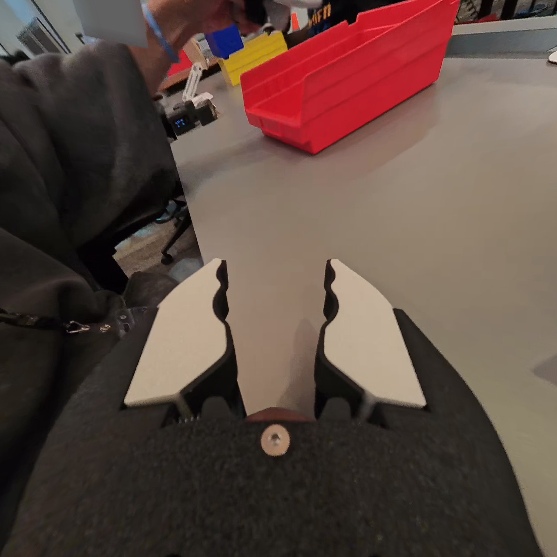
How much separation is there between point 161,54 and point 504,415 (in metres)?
0.530

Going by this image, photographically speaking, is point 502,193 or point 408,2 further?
point 408,2

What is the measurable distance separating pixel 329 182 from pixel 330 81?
0.416ft

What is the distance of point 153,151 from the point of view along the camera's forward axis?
14.67 inches

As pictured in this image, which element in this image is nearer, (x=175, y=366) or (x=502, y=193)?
(x=175, y=366)

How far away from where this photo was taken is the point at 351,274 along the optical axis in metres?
0.111

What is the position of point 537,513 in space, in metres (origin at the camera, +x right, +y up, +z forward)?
(0.115, -0.104, 0.104)

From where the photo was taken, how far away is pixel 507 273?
0.568 ft

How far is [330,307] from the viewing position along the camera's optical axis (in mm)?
102

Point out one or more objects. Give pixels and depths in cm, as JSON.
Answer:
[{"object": "yellow bin", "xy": [256, 57], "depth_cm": 102.6}, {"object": "bare grey desk", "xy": [392, 226], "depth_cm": 23.5}]

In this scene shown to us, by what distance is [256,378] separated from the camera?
0.180m

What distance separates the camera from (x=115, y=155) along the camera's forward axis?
0.344 meters

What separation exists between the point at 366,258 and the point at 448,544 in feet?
0.658

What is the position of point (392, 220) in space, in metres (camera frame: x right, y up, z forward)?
(0.117, 0.060, 0.240)

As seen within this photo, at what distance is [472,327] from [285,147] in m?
0.400

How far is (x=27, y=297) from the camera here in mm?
217

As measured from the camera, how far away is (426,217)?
0.750 ft
